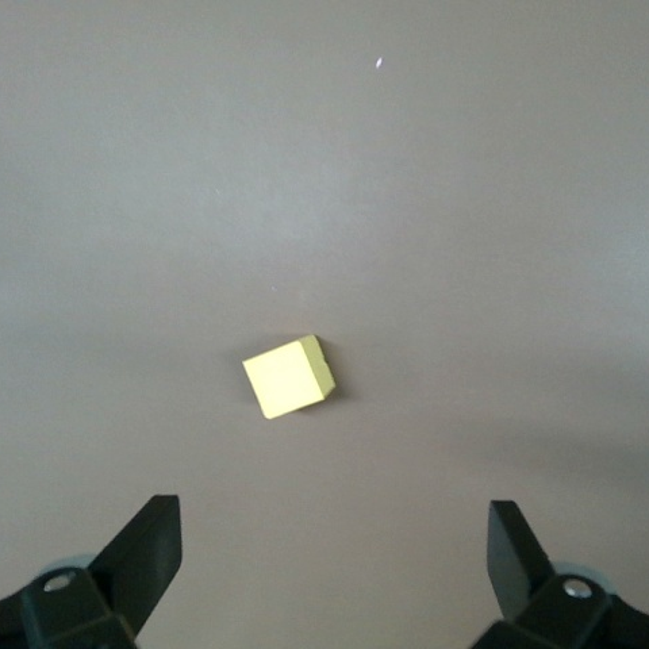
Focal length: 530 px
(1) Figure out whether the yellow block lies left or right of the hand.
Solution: left
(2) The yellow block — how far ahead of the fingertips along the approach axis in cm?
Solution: 32.5 centimeters
